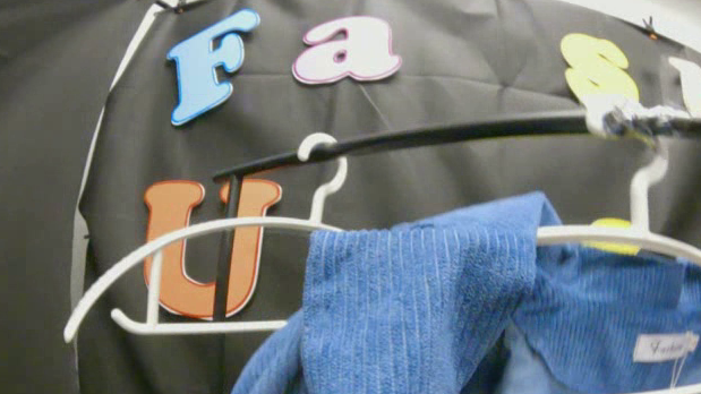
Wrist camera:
Find the distance between the surface at (x=218, y=88) and the camera.
Answer:
75.1 cm
Estimate the camera's range to the surface at (x=566, y=267).
Answer:
14.9 cm
Estimate the real-world distance between the surface at (x=455, y=347) and the surface at (x=218, y=88).
Answer:
79.7 cm
Checking: how far is the surface at (x=456, y=293) from my camera right now?
Answer:
11.5 cm
